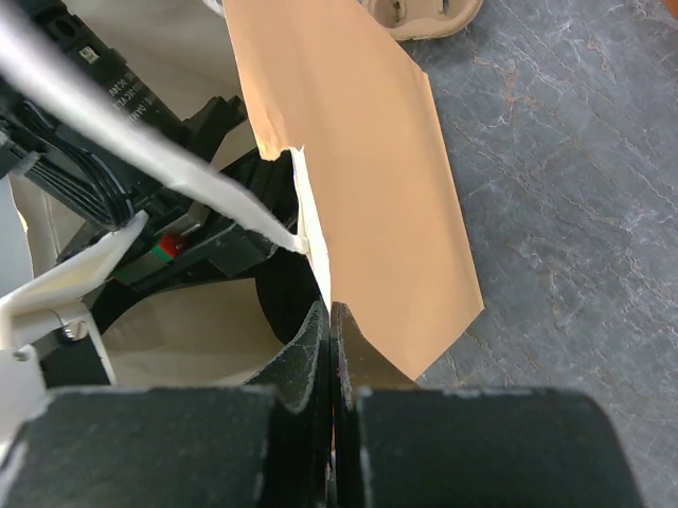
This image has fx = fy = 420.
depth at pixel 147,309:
21.3 centimetres
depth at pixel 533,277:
36.6 centimetres
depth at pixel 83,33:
14.2 centimetres
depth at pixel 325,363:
9.4 centimetres
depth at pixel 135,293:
19.6 centimetres
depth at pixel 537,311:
36.3 centimetres
